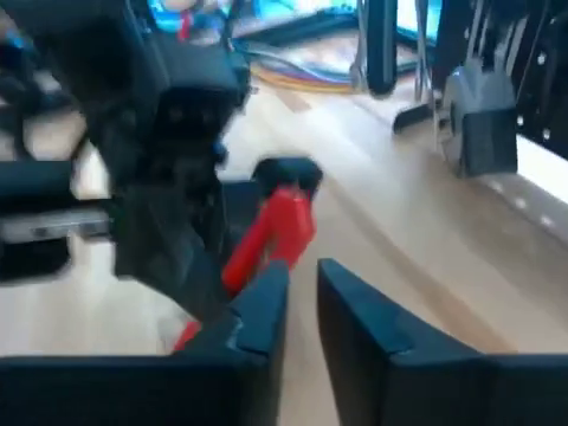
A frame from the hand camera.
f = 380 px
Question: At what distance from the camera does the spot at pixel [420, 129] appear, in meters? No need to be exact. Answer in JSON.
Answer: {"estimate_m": 0.39}

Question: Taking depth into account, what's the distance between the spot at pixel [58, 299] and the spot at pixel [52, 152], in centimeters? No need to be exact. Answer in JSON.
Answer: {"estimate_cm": 26}

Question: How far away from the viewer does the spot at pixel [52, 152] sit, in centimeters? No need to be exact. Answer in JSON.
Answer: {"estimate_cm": 47}

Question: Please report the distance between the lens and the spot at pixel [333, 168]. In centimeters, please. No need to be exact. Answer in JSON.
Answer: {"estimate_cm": 37}

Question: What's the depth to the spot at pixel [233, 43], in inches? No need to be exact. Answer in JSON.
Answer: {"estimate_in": 24}

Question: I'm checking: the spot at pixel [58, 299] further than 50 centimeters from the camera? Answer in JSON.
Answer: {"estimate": false}

